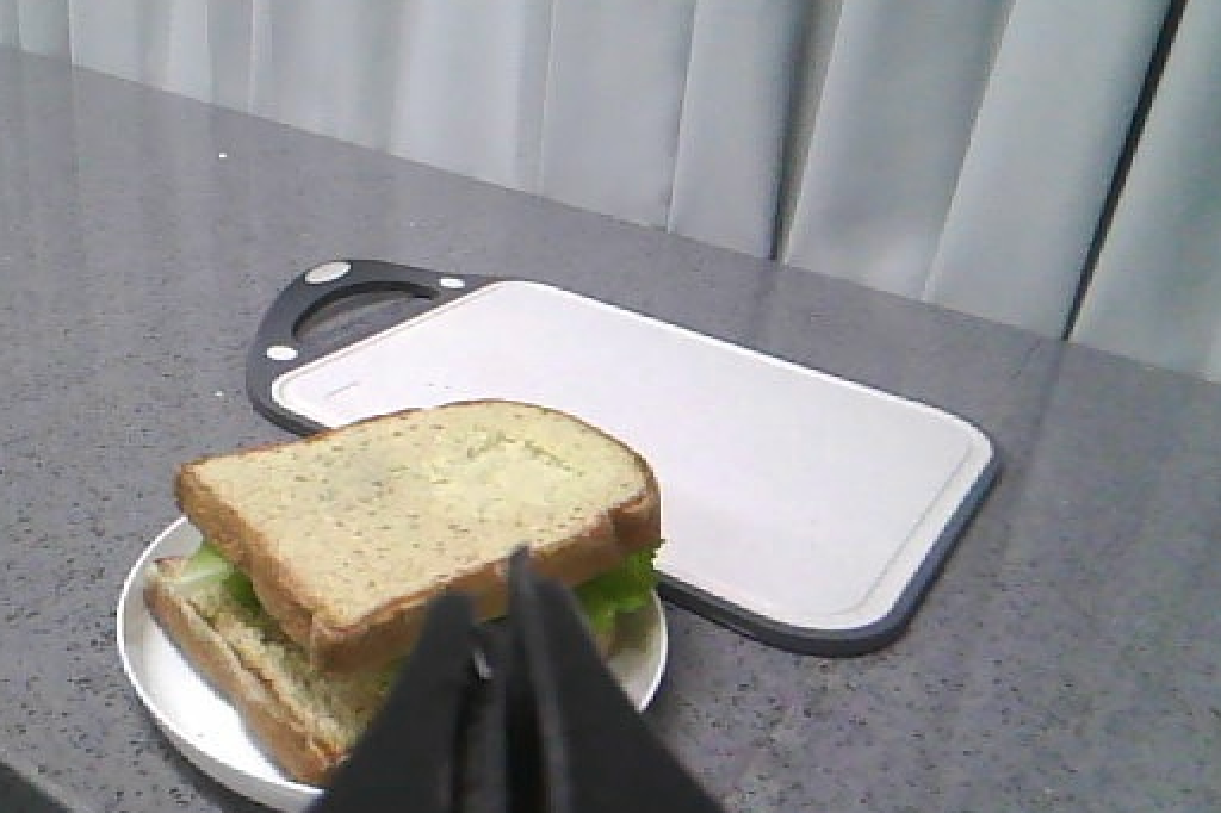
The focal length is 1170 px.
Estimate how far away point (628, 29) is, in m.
0.85
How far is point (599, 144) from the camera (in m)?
0.89
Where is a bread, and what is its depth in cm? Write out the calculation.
Position in the image: (351, 523)
Opposite edges: (246, 574), (652, 477)
Size in the image = √((652 - 246)² + (574 - 477)²) = 417 px
True size ≈ 13.7 cm
Distance from the camera = focal length · true size / size in the image = 1170 · 13.7 / 417 = 38.4 cm
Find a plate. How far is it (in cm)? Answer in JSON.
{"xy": [196, 718], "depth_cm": 36.3}
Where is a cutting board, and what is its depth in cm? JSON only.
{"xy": [816, 492], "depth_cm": 52.7}
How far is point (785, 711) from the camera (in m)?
0.40
